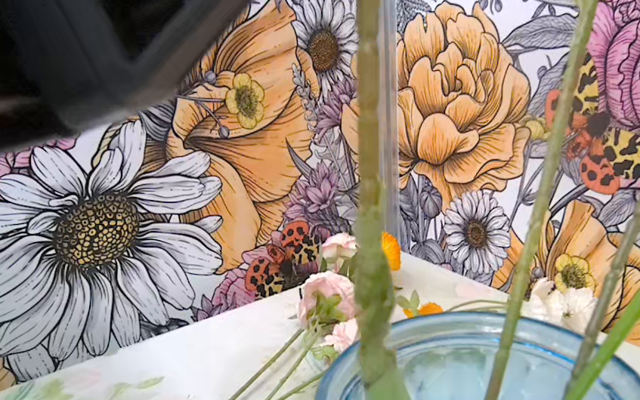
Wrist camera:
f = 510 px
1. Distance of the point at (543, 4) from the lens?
62.6 centimetres
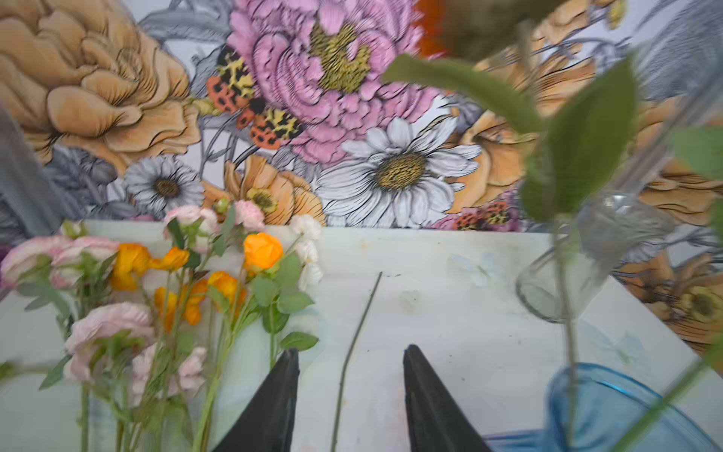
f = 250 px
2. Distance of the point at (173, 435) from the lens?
26.5 centimetres
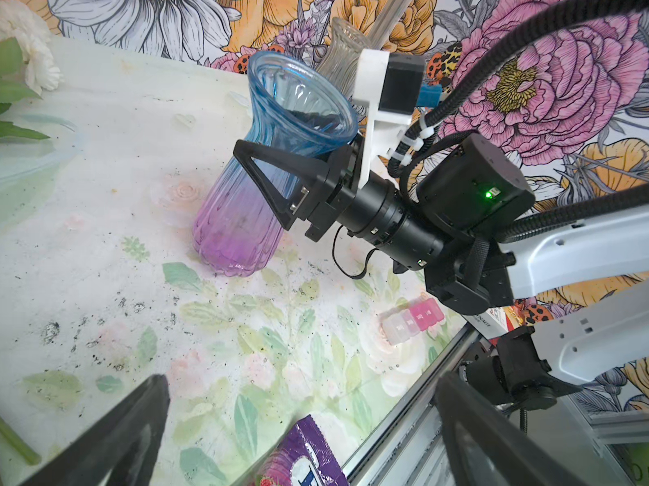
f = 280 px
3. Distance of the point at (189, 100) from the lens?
49.3 centimetres
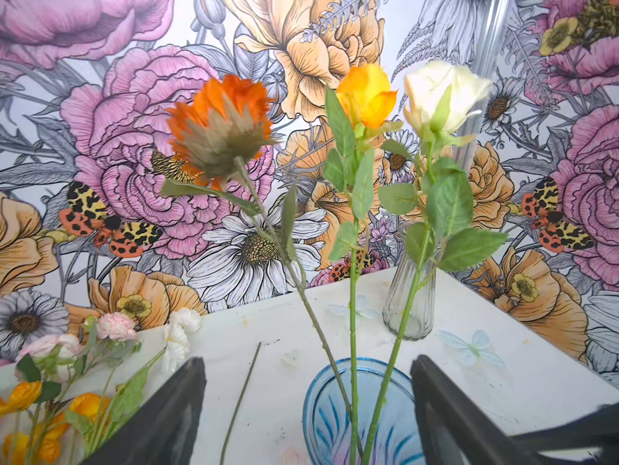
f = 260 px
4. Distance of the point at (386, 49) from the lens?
55.3 centimetres
